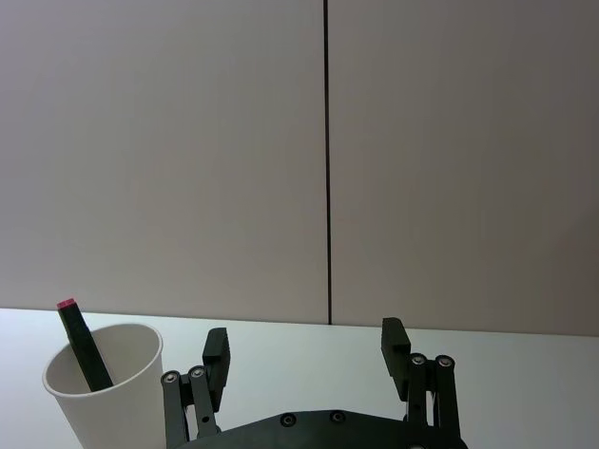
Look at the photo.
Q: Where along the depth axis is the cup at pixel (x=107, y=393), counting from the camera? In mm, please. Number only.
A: 265
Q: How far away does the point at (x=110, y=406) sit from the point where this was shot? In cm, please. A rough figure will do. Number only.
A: 27
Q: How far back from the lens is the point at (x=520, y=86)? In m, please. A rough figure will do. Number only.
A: 0.35
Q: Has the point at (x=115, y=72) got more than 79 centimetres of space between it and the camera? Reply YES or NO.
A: NO
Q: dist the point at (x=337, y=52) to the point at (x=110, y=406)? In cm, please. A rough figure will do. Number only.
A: 36
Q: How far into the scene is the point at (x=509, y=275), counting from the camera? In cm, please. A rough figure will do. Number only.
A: 44
